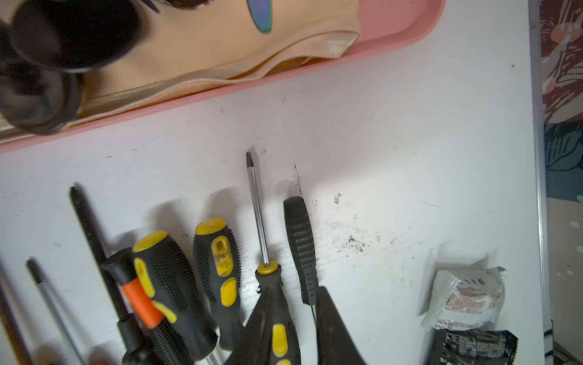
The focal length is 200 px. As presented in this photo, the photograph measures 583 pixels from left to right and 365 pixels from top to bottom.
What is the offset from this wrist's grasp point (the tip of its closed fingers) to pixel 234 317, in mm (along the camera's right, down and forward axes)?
(-37, 31, 37)

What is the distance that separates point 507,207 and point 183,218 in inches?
10.95

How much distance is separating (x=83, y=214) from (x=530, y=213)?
0.360 meters

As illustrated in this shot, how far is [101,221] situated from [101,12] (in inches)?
4.17

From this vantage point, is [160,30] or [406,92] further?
[406,92]

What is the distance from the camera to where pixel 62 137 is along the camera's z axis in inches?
4.45

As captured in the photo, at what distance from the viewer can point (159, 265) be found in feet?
0.374

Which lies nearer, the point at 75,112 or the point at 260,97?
the point at 75,112

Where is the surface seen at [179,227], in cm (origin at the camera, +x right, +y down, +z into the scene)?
(-7.4, 2.9, 13.5)

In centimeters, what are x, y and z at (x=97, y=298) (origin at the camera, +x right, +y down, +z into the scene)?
(-12.5, 7.0, 13.1)

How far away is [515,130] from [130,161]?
305 millimetres

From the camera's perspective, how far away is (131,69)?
112 mm

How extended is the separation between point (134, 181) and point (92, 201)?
0.085 feet

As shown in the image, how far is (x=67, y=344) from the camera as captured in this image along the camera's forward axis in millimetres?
130

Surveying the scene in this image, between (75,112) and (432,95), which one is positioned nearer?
(75,112)

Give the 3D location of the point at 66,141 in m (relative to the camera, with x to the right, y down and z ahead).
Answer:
(-0.129, -0.021, 0.117)

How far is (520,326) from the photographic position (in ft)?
0.692

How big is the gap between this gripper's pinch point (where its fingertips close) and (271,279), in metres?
0.042

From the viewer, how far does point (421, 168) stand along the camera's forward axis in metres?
0.166

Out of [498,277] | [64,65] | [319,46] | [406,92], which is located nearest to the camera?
[64,65]

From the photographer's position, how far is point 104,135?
12.0 centimetres

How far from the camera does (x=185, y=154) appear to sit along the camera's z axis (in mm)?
130

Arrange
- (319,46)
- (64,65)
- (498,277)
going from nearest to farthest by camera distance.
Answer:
(64,65) → (319,46) → (498,277)

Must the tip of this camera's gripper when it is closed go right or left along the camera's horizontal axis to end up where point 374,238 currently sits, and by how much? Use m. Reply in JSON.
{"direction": "right", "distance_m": 0.067}

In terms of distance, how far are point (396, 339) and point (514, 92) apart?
0.227 meters

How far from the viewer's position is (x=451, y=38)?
157 millimetres

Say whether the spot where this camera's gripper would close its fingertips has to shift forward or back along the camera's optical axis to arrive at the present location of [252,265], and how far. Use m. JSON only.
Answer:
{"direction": "forward", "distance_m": 0.053}
